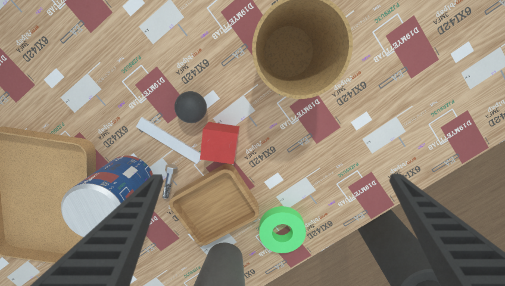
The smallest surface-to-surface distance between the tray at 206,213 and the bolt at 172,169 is 0.5 cm.
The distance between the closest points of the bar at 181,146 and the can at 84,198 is 4.0 cm.
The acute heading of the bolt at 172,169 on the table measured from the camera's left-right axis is 75 degrees.
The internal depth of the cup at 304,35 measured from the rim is 12.4 cm.
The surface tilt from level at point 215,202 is 0 degrees.
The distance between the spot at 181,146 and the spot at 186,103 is 8.0 cm.
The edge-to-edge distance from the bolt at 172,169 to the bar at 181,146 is 2.0 cm.
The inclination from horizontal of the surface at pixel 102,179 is 90 degrees.
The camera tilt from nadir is 16 degrees.
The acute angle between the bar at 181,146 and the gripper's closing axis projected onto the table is 34 degrees.
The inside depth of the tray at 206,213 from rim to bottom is 1.9 cm.
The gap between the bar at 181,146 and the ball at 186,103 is 3.8 cm.
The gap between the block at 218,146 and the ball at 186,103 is 1.0 cm.
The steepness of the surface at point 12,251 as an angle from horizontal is 90 degrees.
